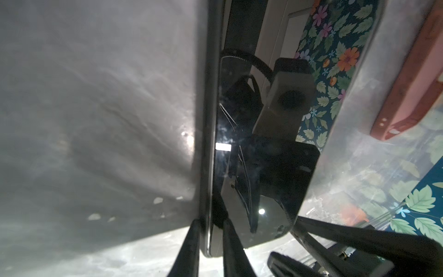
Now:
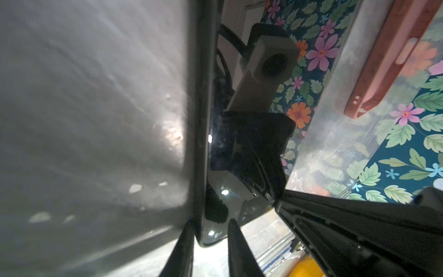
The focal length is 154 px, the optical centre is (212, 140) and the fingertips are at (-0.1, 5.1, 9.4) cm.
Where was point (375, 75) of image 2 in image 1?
[405, 98]
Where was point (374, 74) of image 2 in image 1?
[403, 96]
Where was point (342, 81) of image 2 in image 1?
[363, 105]
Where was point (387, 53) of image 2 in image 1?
[418, 76]
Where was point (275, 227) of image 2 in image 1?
[293, 244]
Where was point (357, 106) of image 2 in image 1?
[385, 128]
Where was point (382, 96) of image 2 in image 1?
[422, 115]
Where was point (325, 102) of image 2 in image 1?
[343, 125]
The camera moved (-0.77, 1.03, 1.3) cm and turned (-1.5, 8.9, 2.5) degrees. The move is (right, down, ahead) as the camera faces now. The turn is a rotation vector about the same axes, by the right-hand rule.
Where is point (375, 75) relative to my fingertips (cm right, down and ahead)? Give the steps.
Same point in image 1: (405, 98)
Lens distortion: small
Without the rotation = (405, 98) rotated by (1.5, -8.9, -2.5) degrees = (353, 94)
Parallax in x = 353 - 375 = -22 px
Pixels from centre = 353 - 212 = 141 px
Depth = (focal length * move right - pixels from centre * move ahead) / parallax = (154 * (-0.77) - 141 * 1.3) / (-22) = (-118.58 - 183.3) / (-22) = -301.88 / (-22) = 13.7 cm
Right of the camera ~ 14.6 cm
Down from the camera ~ -5.4 cm
Offset = (right, down, depth) - fingertips = (14.6, -5.4, 13.7) - (-0.1, 5.1, 9.4) = (14.7, -10.5, 4.3) cm
Is that point where the fingertips would close? no
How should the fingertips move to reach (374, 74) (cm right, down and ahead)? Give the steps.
Same point in image 1: (403, 96)
Lens distortion: small
Without the rotation = (403, 96) rotated by (1.5, -8.9, -2.5) degrees = (351, 92)
Parallax in x = 351 - 374 = -23 px
Pixels from centre = 351 - 212 = 139 px
Depth = (focal length * move right - pixels from centre * move ahead) / parallax = (154 * (-0.77) - 139 * 1.3) / (-23) = (-118.58 - 180.7) / (-23) = -299.28 / (-23) = 13.0 cm
Right of the camera ~ 13.7 cm
Down from the camera ~ -5.2 cm
Offset = (right, down, depth) - fingertips = (13.7, -5.2, 13.0) - (-0.1, 5.1, 9.4) = (13.8, -10.3, 3.6) cm
Is that point where the fingertips would close? no
